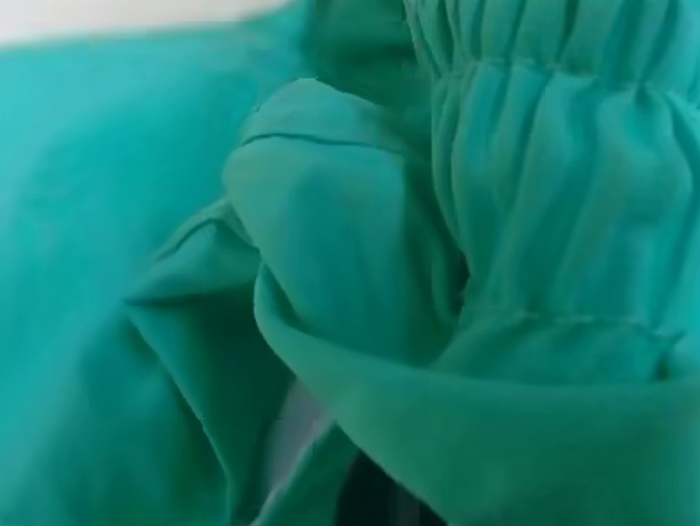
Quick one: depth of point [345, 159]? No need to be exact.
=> ~8 cm
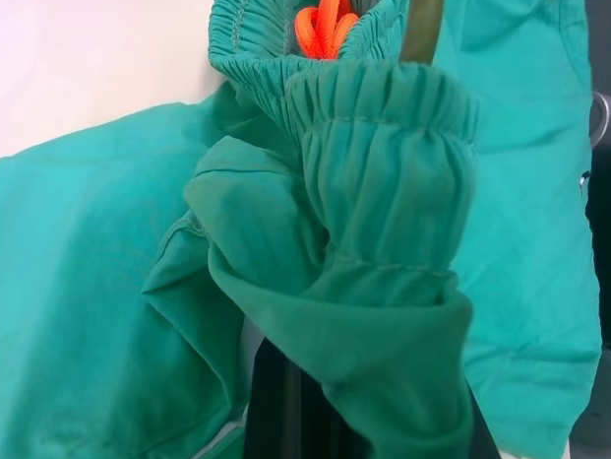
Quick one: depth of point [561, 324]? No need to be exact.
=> ~13 cm
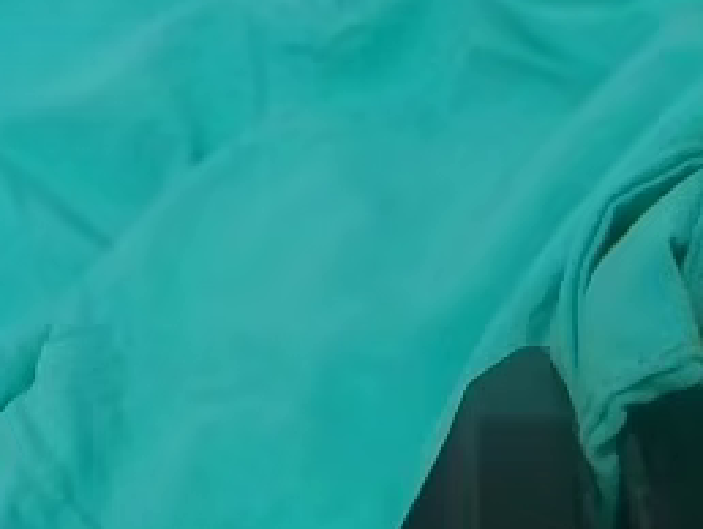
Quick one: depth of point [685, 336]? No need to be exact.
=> ~7 cm
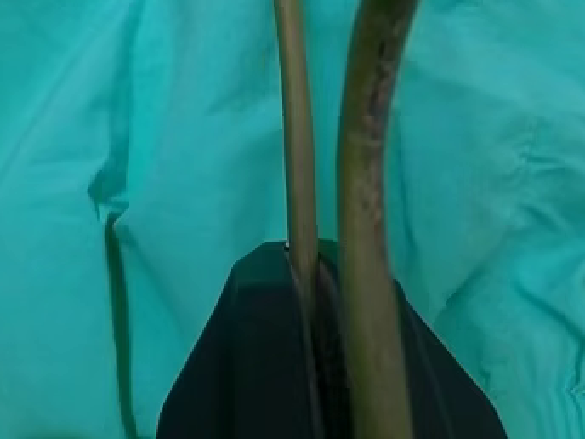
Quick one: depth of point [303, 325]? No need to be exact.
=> ~7 cm
